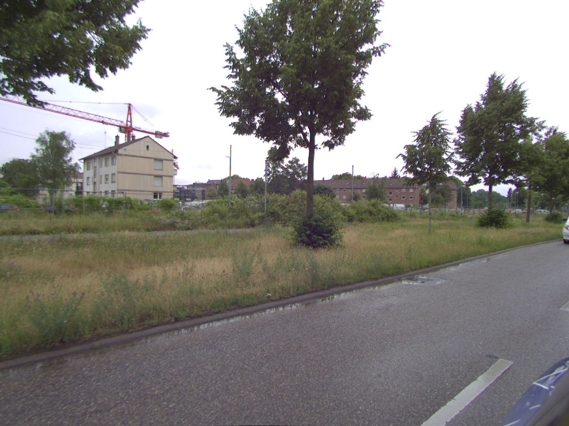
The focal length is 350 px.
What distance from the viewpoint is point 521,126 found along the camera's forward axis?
25127 millimetres

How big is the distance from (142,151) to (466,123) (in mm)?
48682

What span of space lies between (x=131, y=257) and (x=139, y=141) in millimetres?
53028

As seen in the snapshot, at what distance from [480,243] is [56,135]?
5428 cm

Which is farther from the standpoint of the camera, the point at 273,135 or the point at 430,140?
the point at 430,140

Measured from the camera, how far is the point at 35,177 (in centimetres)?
4708

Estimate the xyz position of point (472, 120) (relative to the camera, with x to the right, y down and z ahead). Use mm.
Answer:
(13190, -6321, 25816)

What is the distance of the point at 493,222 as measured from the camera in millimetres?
26104

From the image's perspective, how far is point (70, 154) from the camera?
5183cm

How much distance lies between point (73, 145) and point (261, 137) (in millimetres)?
51672

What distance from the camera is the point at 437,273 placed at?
8.95m

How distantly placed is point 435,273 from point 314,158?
235 inches

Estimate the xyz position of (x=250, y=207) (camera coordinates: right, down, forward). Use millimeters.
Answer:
(-2403, -344, 24630)

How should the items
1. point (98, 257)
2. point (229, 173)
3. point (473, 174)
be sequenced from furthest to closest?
point (229, 173)
point (473, 174)
point (98, 257)

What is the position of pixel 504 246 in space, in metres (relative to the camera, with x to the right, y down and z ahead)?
(8.57, 1.25, 14.48)

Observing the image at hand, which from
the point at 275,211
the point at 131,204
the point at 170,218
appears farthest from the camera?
the point at 131,204

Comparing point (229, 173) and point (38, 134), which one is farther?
point (38, 134)

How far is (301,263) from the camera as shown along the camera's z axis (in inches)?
304

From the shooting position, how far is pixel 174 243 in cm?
1213

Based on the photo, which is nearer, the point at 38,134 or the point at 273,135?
the point at 273,135

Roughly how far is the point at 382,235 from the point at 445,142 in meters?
6.31

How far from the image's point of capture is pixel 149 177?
58.8 meters

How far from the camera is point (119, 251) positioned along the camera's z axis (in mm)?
10382
